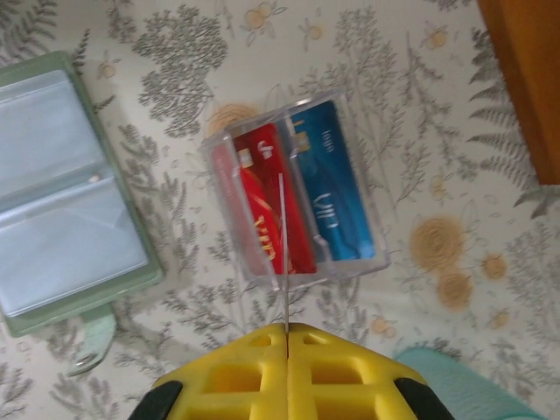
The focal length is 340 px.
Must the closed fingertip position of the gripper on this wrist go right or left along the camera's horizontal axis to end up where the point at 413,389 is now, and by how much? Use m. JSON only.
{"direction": "right", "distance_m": 0.021}

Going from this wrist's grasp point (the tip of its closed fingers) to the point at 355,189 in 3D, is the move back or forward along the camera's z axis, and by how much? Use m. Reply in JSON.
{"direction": "forward", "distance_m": 0.096}

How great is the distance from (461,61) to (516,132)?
7.2 centimetres

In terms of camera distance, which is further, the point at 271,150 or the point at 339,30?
the point at 339,30

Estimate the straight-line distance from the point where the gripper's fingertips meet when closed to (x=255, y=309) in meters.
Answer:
0.161

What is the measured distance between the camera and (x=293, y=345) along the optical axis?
0.075 m

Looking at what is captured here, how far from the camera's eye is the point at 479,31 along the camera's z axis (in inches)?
10.01

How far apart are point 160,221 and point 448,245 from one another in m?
0.217

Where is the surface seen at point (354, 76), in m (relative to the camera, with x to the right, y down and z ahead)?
(0.052, -0.095, 0.244)

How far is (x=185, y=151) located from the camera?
232 mm

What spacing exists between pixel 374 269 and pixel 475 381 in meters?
0.100

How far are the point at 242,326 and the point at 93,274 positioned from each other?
0.108 m

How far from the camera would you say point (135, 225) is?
0.228 metres

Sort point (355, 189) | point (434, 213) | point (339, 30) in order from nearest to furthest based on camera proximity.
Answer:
point (355, 189) → point (339, 30) → point (434, 213)

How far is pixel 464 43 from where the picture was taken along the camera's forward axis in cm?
25.4

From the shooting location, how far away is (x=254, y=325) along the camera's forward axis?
250 mm

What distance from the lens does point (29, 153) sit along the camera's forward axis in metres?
0.210

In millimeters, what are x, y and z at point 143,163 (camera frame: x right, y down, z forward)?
(-93, -31, 229)

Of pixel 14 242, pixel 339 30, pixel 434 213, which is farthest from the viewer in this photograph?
pixel 434 213

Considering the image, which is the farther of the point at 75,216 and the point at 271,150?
the point at 75,216

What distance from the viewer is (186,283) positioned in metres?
0.240

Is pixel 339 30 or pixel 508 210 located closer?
pixel 339 30

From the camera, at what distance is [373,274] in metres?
0.260

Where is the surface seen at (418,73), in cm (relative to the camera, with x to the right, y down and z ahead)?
(10.1, -10.1, 25.1)

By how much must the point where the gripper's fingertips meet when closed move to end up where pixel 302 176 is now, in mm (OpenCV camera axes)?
(10, -55, 105)

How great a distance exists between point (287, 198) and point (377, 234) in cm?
5.5

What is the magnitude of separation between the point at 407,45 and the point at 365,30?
3.3cm
